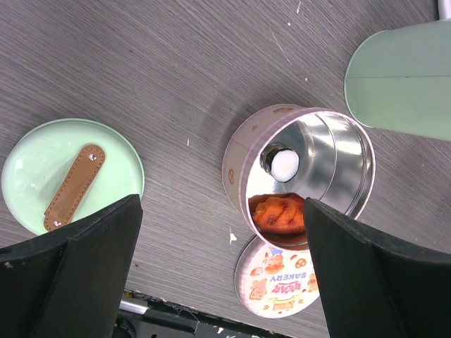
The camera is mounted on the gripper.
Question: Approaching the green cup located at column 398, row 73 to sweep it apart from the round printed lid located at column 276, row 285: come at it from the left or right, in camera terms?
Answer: Left.

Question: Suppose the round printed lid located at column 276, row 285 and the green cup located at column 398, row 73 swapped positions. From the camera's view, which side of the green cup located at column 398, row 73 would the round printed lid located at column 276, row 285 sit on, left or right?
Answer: Right.

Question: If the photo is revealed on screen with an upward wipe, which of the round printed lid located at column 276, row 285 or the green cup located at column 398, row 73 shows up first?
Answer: The round printed lid.

